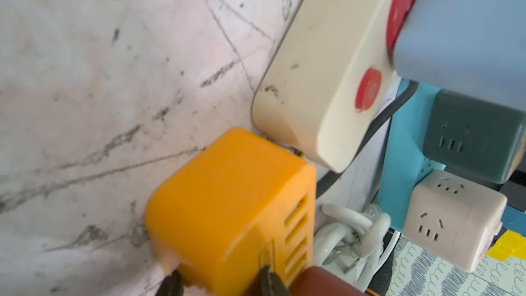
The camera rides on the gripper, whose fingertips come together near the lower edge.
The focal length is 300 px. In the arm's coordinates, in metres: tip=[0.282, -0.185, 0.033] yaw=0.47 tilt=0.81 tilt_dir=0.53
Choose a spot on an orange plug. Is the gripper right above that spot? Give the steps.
Orange plug: pixel (229, 199)
Where the gripper would land: (220, 292)
Gap right in the picture: about 0.005 m
Gap up in the picture: about 0.031 m
Picture right, in the arm's axes = (cos(yaw), sin(yaw)) = (cos(0.47), sin(0.47)) = (0.892, 0.453)
Picture up, in the arm's axes = (-sin(yaw), cos(yaw)) = (-0.453, 0.892)
Move = gap right * picture right + gap up * picture up = 0.005 * (0.892, 0.453) + 0.031 * (-0.453, 0.892) = (-0.010, 0.030) m
Target = tip + move = (0.282, -0.185) + (-0.010, 0.030) = (0.272, -0.155) m
Length of the move = sqrt((-0.010)^2 + 0.030^2) = 0.032 m
Lined up (within 0.02 m)? 0.032 >= 0.02, so no
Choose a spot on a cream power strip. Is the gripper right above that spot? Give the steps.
Cream power strip: pixel (333, 44)
Where the gripper would land: (220, 292)
Gap right in the picture: about 0.058 m
Gap up in the picture: about 0.064 m
Picture right, in the arm's axes = (cos(yaw), sin(yaw)) = (cos(0.47), sin(0.47)) = (0.892, 0.453)
Picture up, in the arm's axes = (-sin(yaw), cos(yaw)) = (-0.453, 0.892)
Move = gap right * picture right + gap up * picture up = 0.058 * (0.892, 0.453) + 0.064 * (-0.453, 0.892) = (0.023, 0.083) m
Target = tip + move = (0.282, -0.185) + (0.023, 0.083) = (0.305, -0.102) m
Length of the move = sqrt(0.023^2 + 0.083^2) = 0.086 m
Lined up (within 0.02 m)? 0.086 >= 0.02, so no
